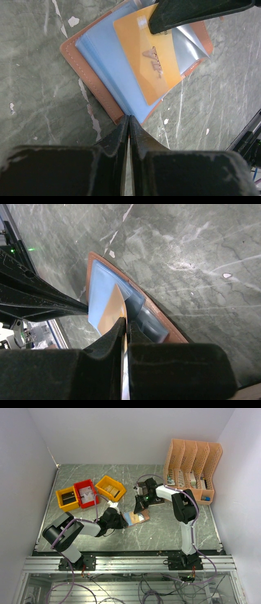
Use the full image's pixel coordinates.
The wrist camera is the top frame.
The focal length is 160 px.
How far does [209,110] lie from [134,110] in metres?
0.162

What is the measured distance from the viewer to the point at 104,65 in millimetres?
124

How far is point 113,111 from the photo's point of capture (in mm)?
140

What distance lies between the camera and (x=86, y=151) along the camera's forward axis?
3.4cm

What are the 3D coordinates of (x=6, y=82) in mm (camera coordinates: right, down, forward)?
(-77, -10, 99)

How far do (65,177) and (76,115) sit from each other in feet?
0.333

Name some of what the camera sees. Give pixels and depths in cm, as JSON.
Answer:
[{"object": "orange-gold card", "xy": [142, 61], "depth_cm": 14.9}, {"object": "silvery sheet", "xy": [189, 41], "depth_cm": 17.1}]

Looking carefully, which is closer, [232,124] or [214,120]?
[214,120]

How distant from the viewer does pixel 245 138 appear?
1.214ft

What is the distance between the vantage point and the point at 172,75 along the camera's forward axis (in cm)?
17.2

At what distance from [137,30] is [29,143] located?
4.80 inches

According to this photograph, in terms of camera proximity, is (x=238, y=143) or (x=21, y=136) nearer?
(x=21, y=136)

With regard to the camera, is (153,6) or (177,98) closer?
(153,6)

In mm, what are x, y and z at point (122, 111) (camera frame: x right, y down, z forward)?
(-6, 11, 144)

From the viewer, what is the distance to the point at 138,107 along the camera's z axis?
152mm

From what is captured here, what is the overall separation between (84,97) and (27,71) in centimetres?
4.3

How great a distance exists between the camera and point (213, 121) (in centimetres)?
26.5

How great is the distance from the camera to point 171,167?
0.032 meters
